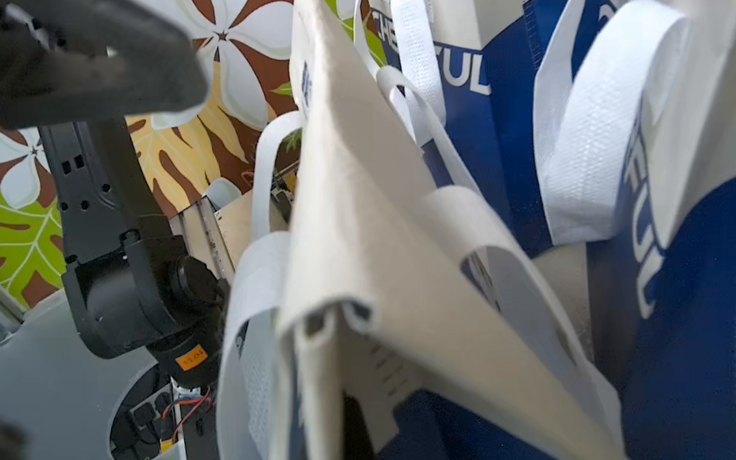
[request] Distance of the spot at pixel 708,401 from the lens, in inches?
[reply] 7.9 inches
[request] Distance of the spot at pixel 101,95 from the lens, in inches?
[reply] 3.5 inches
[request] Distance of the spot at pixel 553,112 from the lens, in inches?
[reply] 9.4 inches
